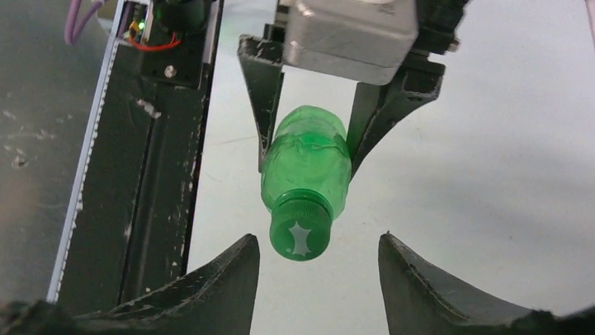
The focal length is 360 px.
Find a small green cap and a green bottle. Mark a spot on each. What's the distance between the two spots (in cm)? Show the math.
Small green cap: pixel (302, 222), depth ≈ 17.9 cm
Green bottle: pixel (307, 165), depth ≈ 20.7 cm
Gap in the image plane ≈ 3.1 cm
Depth gap = 20.7 − 17.9 = 2.8 cm
Straight-line distance = √(gap in the image plane² + depth gap²) = √(3.1² + 2.8²) = 4.2 cm
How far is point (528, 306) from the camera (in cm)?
51.1
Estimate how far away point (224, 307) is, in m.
0.098
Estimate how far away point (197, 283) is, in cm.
9.3
